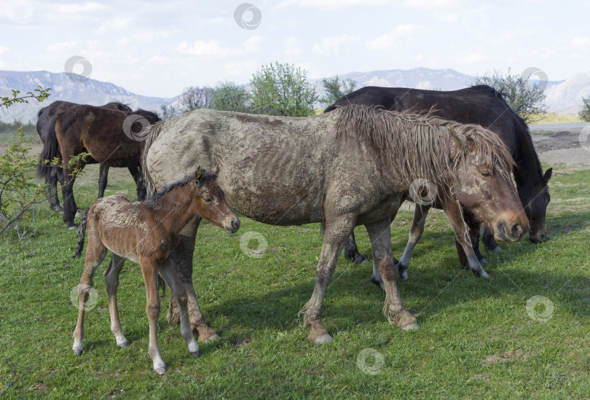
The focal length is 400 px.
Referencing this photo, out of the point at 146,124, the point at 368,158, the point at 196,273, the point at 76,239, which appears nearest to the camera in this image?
the point at 368,158

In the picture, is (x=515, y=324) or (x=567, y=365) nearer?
(x=567, y=365)

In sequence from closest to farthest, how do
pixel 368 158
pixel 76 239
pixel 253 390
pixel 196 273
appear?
pixel 253 390, pixel 368 158, pixel 196 273, pixel 76 239

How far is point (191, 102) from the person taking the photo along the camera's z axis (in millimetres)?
64438

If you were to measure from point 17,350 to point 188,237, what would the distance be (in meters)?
2.36

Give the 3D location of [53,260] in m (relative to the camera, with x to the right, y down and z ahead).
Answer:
(-4.88, 1.22, 8.04)

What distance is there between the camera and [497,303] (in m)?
5.65

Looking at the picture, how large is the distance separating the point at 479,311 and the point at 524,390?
171 centimetres

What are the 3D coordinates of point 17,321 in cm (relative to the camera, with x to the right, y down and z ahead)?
(-384, 169, 552)

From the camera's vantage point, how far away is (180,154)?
4.95 metres

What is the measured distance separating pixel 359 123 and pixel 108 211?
3253 millimetres

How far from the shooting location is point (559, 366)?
4.16 metres

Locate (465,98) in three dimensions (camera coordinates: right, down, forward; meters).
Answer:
(3.42, -2.04, 8.00)

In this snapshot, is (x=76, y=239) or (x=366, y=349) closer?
(x=366, y=349)

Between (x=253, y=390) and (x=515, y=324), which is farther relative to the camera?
(x=515, y=324)

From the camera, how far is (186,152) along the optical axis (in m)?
4.94

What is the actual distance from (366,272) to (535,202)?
396 cm

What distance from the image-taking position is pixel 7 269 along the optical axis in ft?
24.5

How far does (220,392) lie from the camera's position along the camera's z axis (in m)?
3.89

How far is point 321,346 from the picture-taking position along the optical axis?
4.74 m

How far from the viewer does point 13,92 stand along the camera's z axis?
3.39 meters

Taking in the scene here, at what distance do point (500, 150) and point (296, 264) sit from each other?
4.37m

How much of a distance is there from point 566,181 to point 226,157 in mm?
14739
